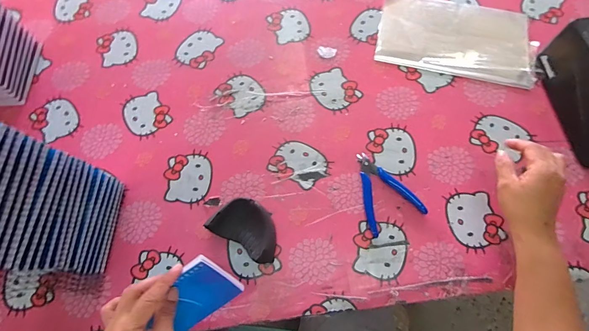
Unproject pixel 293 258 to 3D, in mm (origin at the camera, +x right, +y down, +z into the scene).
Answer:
(-2, 133, 452)

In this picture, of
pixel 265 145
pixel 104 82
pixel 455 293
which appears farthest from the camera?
pixel 104 82

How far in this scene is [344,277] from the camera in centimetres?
44.1

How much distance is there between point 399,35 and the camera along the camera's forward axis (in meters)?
0.575

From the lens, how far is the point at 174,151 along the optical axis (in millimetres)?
514

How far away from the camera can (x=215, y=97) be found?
1.790ft

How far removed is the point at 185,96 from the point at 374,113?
1.050 ft

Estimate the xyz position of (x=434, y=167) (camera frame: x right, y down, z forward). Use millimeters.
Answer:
(214, 4, 488)

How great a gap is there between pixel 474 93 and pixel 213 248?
0.486 m

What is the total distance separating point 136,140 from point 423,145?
1.516ft

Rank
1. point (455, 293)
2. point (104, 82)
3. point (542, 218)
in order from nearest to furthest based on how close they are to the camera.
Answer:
point (542, 218), point (455, 293), point (104, 82)

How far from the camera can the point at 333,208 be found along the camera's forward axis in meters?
0.473

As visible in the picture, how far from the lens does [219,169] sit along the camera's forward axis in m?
0.502

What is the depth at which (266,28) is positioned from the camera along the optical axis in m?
0.592

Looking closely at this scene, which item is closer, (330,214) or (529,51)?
(330,214)

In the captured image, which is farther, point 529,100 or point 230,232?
point 529,100

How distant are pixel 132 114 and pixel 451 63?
21.73 inches

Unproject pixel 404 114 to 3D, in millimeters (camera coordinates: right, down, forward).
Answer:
(179, -84, 519)

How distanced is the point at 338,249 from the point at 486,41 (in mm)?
449

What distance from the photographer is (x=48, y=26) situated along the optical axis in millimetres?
607

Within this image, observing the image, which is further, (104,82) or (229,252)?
(104,82)

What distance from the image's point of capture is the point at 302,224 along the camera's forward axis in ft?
1.533

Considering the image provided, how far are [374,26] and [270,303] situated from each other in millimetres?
500
